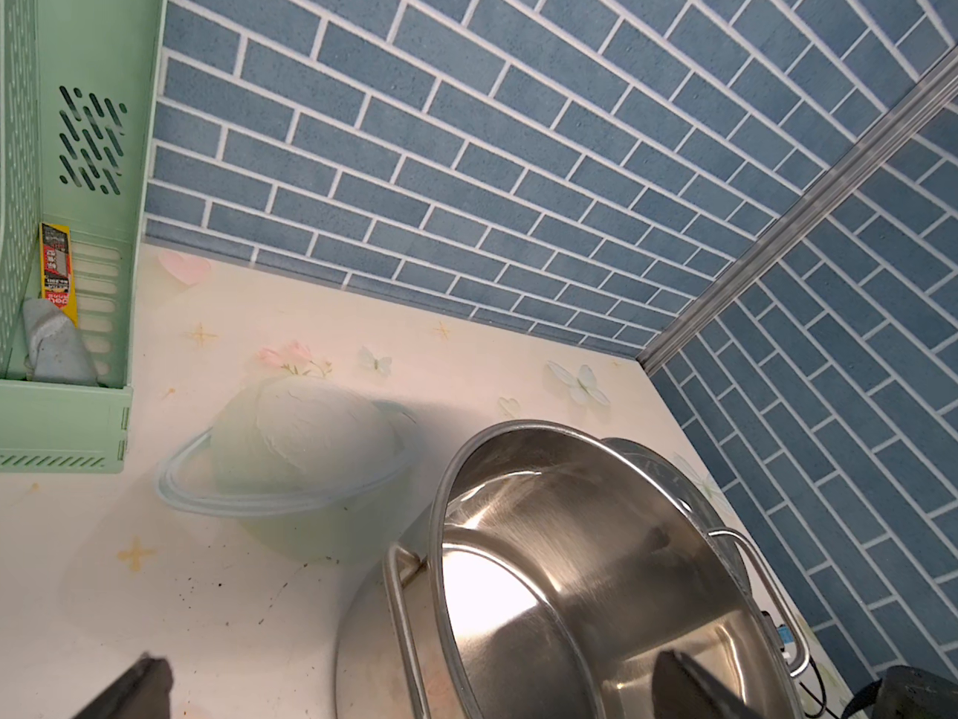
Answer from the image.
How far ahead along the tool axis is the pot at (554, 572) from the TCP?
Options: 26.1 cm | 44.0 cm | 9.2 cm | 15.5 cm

26.1 cm

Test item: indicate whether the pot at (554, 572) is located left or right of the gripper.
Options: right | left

right

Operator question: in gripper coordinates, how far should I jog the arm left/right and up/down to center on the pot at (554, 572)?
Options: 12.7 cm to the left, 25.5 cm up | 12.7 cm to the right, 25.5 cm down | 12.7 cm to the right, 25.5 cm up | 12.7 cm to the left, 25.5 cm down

12.7 cm to the right, 25.5 cm down

